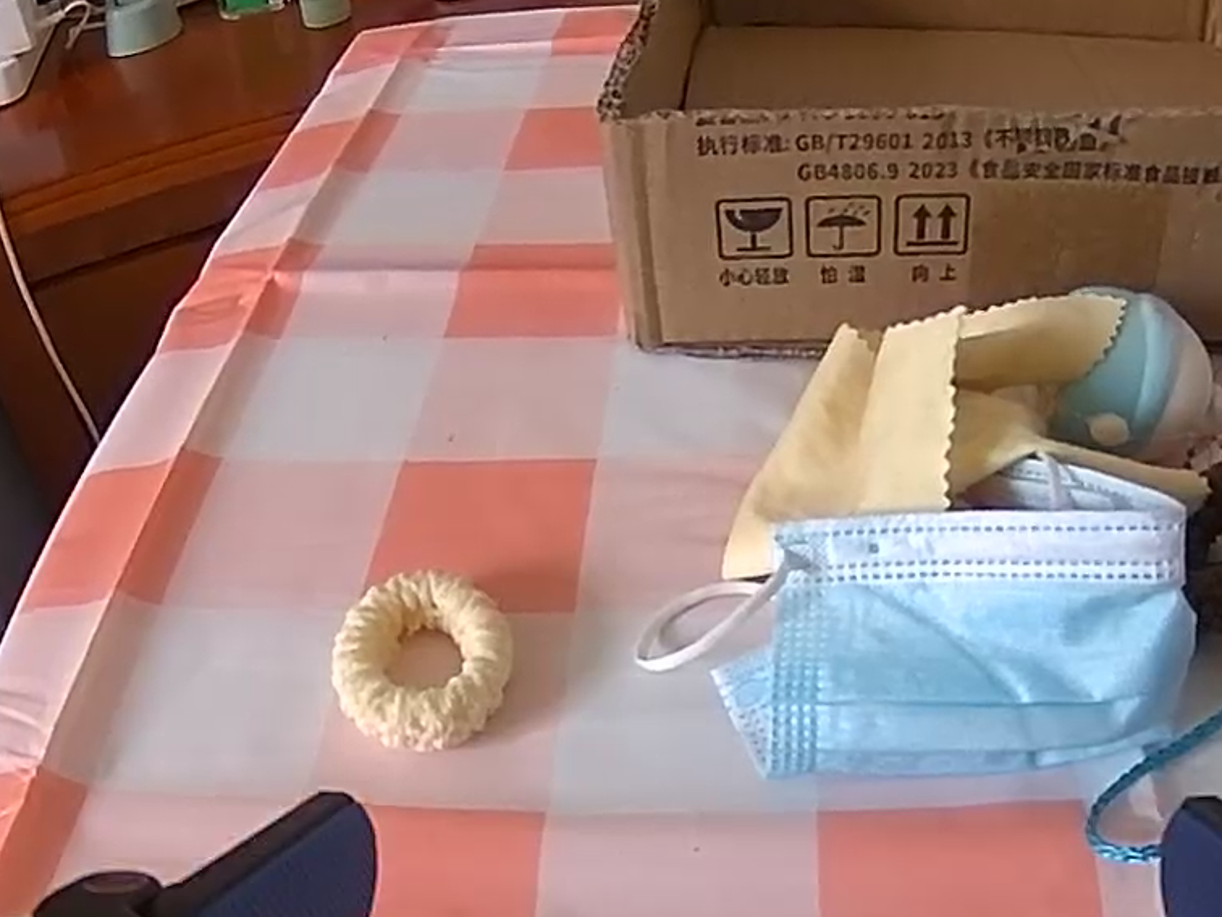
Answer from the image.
Which is more close to camera, the cardboard box at (977,117) or the surgical mask at (1022,628)? -> surgical mask
Determine whether the surgical mask at (1022,628) is wider than 3cm. (Y/N) -> Y
Tell me how far into the scene the cream scrunchie at (411,605) sits, measured from the camera. Use cm. A rough figure will do. -> 27
Work out how far the yellow cloth at (905,416) is from the camera's viewpoint. Use cm. A rough figure will do. -> 26
